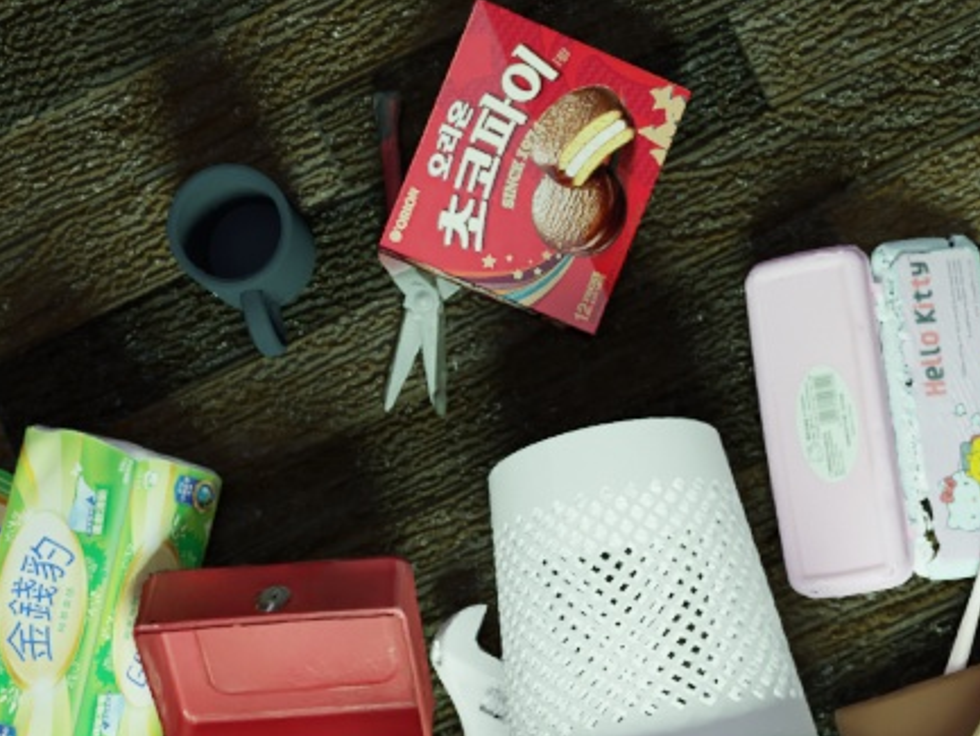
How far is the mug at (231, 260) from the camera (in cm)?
120.8
